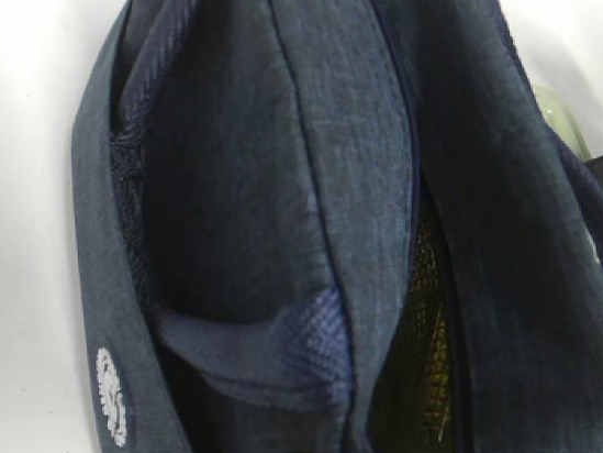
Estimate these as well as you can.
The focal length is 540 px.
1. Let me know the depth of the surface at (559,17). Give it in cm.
45.4 cm.
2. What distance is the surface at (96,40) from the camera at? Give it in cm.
33.7 cm.
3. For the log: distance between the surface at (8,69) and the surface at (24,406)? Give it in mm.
190 mm.
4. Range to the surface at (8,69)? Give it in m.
0.320 m.
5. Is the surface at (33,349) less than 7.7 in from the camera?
No.
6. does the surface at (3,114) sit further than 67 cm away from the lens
No.
